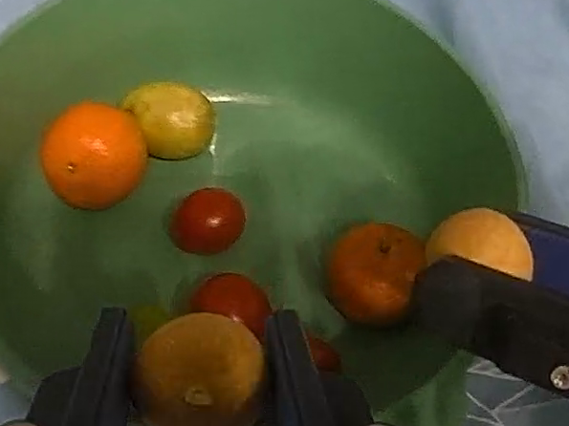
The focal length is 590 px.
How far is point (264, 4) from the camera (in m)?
0.256
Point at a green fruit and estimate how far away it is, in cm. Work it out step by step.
Position in the image: (175, 118)
Opposite edges: (152, 82), (196, 155)
Apparent size = √((196 - 152)² + (155 - 82)²) = 85 px
Actual size ≈ 3.8 cm
Distance from the camera = focal length × actual size / apparent size = 590 × 3.8 / 85 = 26.4 cm
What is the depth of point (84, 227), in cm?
24.6
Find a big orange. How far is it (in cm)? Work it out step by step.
Position in the image: (96, 144)
Opposite edges: (41, 143), (145, 169)
Apparent size = √((145 - 41)² + (169 - 143)²) = 107 px
Actual size ≈ 4.5 cm
Distance from the camera = focal length × actual size / apparent size = 590 × 4.5 / 107 = 24.8 cm
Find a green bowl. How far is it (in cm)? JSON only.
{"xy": [345, 114], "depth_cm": 27.2}
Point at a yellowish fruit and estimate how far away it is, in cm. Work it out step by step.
Position in the image: (202, 364)
Opposite edges: (133, 378), (263, 378)
Apparent size = 263 - 133 = 130 px
Actual size ≈ 2.4 cm
Distance from the camera = focal length × actual size / apparent size = 590 × 2.4 / 130 = 10.9 cm
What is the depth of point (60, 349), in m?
0.207
